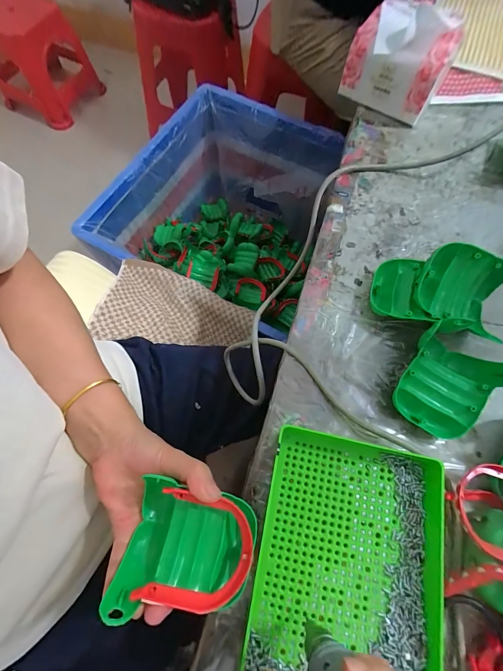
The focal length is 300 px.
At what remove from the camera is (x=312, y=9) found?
603 millimetres

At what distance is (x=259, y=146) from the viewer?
3.007 feet

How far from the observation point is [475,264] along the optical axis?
31.4cm

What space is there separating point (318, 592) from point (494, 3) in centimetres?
79.4

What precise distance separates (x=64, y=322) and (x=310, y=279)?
27.8 cm

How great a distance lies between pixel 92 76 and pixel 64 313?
1.75 m

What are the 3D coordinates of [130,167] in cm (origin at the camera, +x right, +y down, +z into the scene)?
(-31.3, -43.0, 79.3)

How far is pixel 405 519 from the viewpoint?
0.27m

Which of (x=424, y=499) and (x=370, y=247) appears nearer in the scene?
(x=424, y=499)

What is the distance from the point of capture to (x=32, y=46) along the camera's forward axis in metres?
1.18

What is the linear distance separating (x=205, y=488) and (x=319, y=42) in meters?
0.84

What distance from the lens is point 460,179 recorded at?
1.386ft

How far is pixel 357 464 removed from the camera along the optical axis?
0.956 feet

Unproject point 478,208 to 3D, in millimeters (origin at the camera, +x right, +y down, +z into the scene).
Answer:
(294, -163, 398)

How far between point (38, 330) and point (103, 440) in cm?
12.4

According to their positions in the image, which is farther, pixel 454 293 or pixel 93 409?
pixel 454 293

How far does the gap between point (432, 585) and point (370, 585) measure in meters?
0.05

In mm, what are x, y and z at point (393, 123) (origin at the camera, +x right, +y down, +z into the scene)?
(203, -300, 441)

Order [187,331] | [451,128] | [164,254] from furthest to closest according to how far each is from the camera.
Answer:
[164,254], [187,331], [451,128]

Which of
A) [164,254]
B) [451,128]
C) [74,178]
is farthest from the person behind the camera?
[74,178]

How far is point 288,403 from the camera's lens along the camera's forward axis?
32.5 centimetres

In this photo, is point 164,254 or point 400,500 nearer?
point 400,500

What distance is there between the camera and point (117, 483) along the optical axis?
0.26 m
